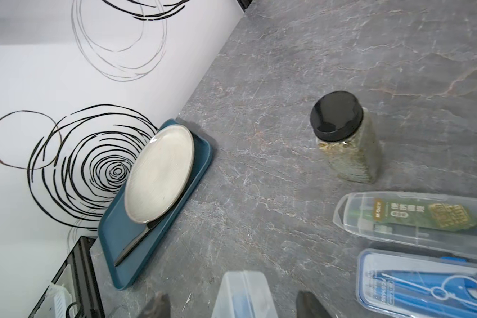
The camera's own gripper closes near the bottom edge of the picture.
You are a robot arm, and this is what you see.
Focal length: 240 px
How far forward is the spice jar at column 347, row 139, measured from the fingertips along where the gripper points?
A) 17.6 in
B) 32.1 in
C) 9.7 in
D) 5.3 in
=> D
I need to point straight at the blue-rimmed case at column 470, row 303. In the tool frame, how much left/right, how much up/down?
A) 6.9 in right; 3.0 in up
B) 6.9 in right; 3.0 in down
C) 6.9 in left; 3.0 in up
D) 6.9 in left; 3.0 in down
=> B
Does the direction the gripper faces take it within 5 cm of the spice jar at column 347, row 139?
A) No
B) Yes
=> A
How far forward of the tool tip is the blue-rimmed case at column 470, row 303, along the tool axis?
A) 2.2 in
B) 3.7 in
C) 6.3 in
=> A
